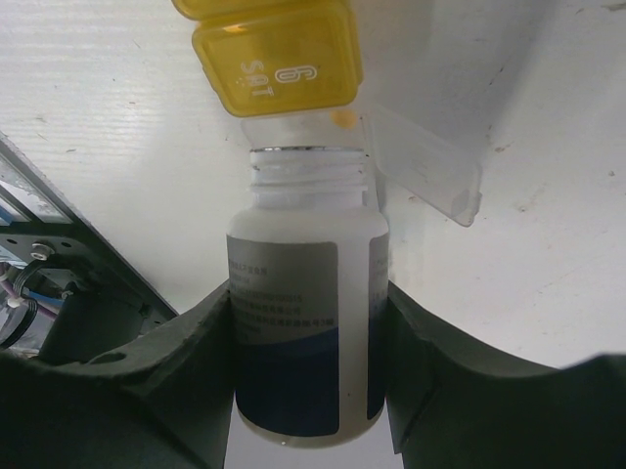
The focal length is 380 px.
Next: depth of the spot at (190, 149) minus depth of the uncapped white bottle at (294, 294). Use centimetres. 6.3
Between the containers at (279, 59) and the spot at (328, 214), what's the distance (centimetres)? 4.2
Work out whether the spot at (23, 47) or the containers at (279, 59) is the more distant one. spot at (23, 47)
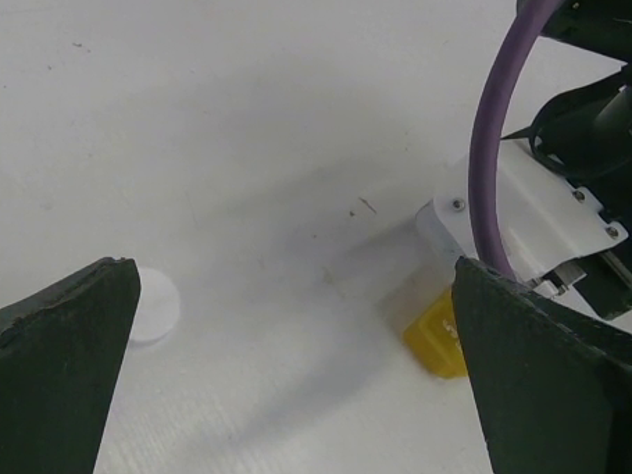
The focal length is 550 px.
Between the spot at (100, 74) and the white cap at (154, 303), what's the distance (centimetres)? 15.5
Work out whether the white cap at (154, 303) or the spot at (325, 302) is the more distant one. spot at (325, 302)
